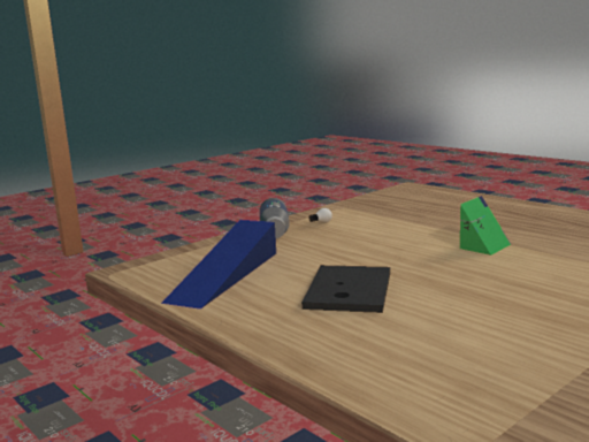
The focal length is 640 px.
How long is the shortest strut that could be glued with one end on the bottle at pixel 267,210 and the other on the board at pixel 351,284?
13.6 centimeters
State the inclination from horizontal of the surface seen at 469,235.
89 deg
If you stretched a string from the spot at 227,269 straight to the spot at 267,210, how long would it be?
19.3 centimeters
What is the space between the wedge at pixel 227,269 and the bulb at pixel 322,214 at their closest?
13.7 centimeters
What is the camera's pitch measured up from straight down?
74 deg
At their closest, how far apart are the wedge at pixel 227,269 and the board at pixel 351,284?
8.5 centimeters
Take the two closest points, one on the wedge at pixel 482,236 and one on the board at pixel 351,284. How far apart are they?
13.5 centimeters
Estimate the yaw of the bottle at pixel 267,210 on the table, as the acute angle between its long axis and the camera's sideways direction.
86 deg
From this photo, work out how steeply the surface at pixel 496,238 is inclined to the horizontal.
53 deg
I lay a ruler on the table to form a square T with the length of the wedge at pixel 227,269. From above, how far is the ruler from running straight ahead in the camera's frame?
66 deg
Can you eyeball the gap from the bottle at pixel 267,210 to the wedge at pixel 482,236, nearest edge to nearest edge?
24.6 centimeters
